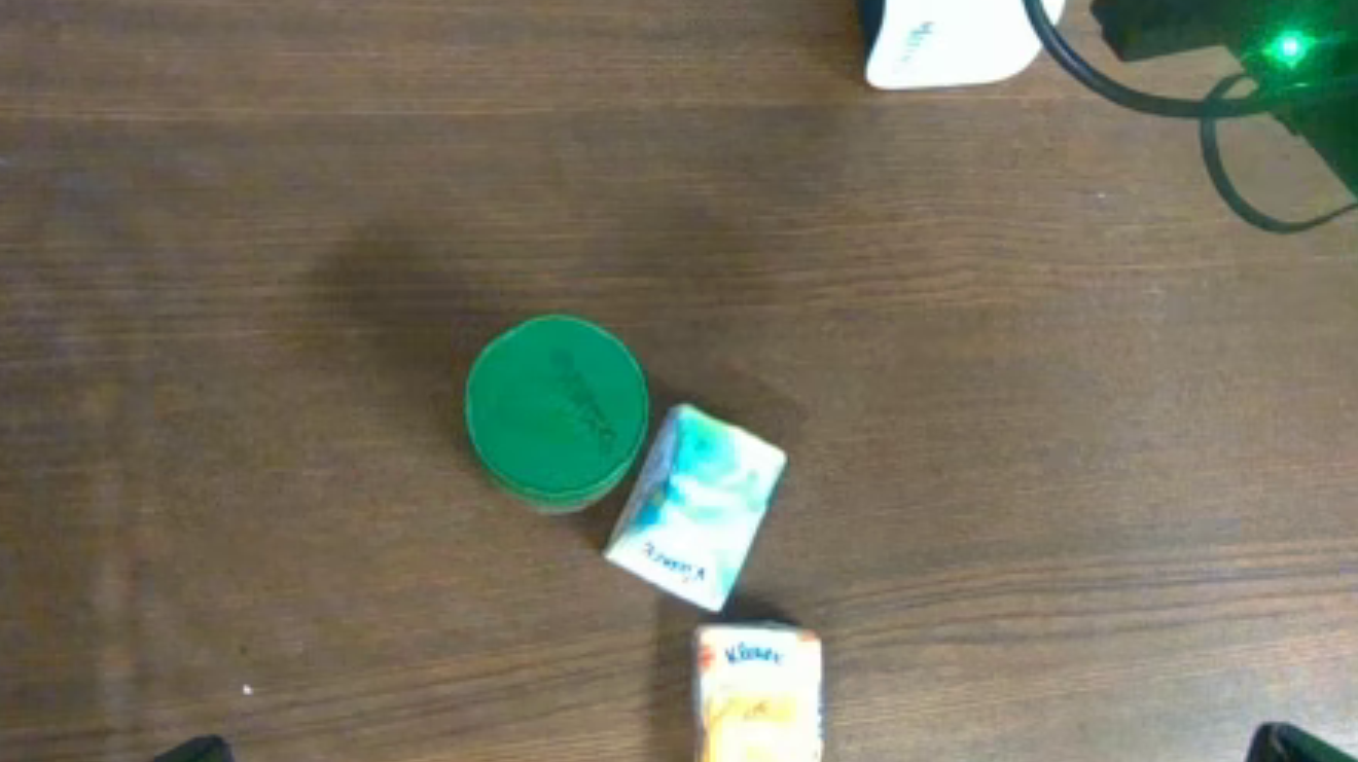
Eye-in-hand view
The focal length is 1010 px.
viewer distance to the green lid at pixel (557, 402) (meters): 0.362
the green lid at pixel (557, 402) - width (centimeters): 6.6
